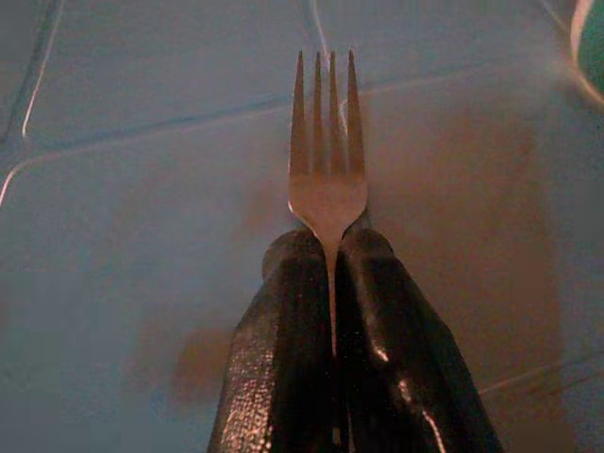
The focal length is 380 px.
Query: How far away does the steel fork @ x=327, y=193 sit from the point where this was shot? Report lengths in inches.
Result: Roughly 4.4 inches
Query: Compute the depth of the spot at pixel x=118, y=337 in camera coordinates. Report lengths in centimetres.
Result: Roughly 9.7 centimetres
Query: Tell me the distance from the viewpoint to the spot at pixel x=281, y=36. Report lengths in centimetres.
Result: Roughly 14.1 centimetres
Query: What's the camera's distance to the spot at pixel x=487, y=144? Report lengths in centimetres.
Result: Roughly 12.5 centimetres
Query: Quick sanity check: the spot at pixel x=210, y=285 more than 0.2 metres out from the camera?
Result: Nope
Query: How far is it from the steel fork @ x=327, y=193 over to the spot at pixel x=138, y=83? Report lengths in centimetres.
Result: Roughly 7.9 centimetres
